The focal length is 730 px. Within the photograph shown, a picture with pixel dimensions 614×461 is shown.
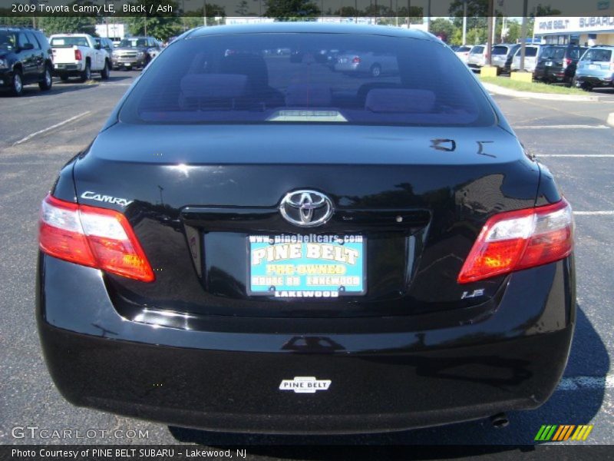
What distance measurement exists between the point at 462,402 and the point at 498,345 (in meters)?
0.22

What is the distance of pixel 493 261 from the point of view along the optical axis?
2.42m

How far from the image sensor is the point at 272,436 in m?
3.04

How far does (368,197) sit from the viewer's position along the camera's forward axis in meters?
2.32

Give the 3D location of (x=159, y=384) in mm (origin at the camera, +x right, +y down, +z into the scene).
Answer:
(-479, 499, 2377)

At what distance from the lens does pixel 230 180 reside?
233 cm

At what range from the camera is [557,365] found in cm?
252

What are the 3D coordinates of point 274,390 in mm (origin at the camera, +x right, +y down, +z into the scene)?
(-105, 513, 2352)

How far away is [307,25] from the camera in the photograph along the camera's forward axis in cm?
396

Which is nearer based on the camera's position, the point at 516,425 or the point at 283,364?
the point at 283,364

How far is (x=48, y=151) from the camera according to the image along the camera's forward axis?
10.7 meters

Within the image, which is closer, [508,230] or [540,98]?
[508,230]

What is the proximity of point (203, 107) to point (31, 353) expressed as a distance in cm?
172

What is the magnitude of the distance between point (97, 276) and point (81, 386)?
0.38 metres

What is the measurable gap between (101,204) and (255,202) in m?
0.52

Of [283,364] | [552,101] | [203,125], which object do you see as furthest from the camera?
[552,101]

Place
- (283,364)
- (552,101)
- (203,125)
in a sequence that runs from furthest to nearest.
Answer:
1. (552,101)
2. (203,125)
3. (283,364)

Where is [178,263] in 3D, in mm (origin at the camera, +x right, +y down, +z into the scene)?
(-420, 106, 2393)

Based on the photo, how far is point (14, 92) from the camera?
68.1ft

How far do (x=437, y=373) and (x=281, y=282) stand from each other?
581 mm

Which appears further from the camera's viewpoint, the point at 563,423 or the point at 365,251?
the point at 563,423

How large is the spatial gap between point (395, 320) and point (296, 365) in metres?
0.35

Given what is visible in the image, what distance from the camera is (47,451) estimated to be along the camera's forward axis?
2.94 m
